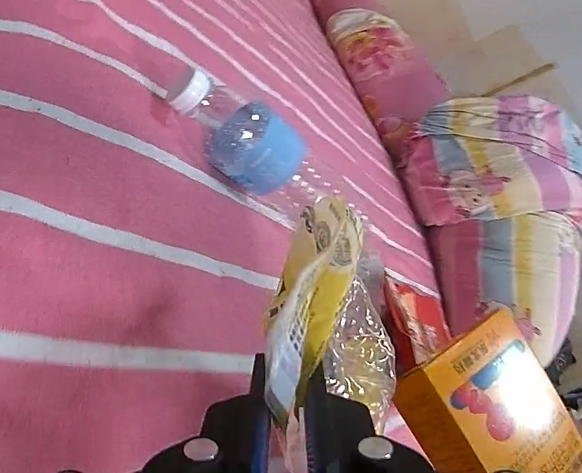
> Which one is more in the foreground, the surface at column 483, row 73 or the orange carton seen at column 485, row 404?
orange carton seen at column 485, row 404
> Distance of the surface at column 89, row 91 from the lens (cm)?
23.7
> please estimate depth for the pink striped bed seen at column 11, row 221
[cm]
16.5
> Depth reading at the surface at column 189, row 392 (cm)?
20.7
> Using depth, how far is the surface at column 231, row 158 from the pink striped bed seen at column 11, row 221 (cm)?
17.2
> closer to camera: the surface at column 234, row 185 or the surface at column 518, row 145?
surface at column 234, row 185
